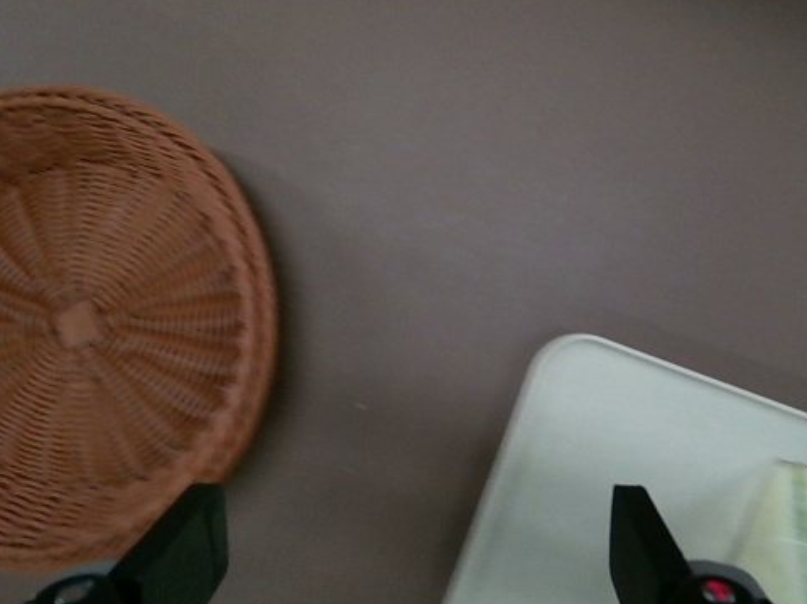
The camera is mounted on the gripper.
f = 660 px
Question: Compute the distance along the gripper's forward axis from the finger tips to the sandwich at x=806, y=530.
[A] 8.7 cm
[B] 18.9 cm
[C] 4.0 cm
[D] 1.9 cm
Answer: [B]

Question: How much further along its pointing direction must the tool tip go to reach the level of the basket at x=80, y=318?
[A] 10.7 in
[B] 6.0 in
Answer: [A]

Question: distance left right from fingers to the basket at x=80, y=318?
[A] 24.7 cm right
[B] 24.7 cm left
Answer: [B]

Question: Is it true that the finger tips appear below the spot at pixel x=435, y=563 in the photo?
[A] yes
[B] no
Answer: [B]

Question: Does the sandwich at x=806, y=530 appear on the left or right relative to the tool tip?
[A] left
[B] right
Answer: [B]

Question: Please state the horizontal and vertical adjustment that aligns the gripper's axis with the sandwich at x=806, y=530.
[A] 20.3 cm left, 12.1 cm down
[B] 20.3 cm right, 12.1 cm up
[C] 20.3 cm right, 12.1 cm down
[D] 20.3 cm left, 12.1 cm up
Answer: [C]

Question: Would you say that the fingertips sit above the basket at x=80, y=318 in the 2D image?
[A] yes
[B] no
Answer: [B]

